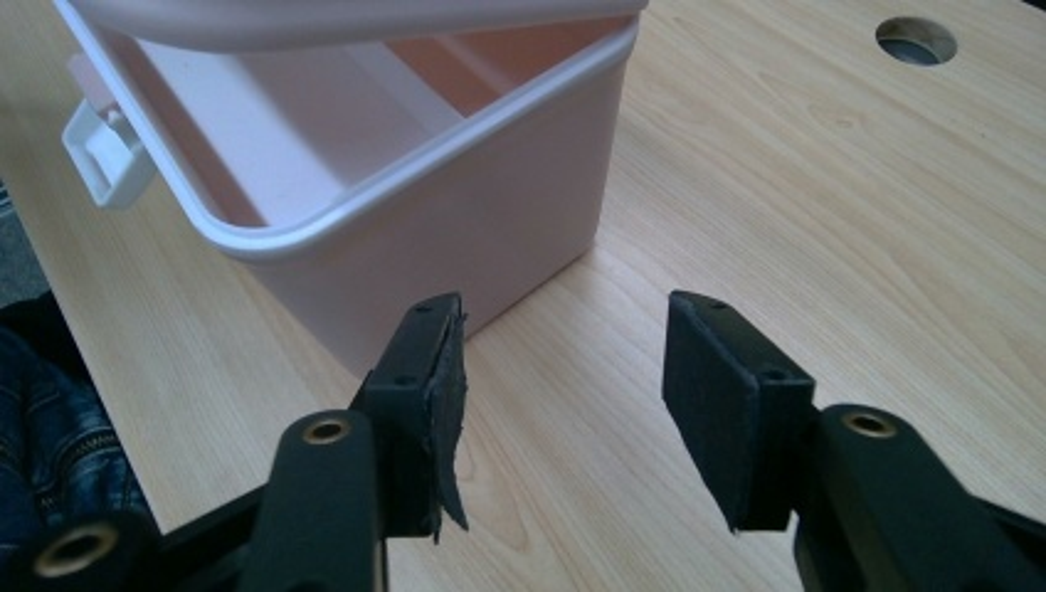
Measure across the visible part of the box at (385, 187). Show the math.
Real span ~ 19.6 cm
Edge pixels: (92, 187), (603, 187)
Apparent span = 603 - 92 = 511 px
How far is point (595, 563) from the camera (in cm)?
21.9
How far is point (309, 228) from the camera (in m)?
0.14
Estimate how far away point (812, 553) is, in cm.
6.8
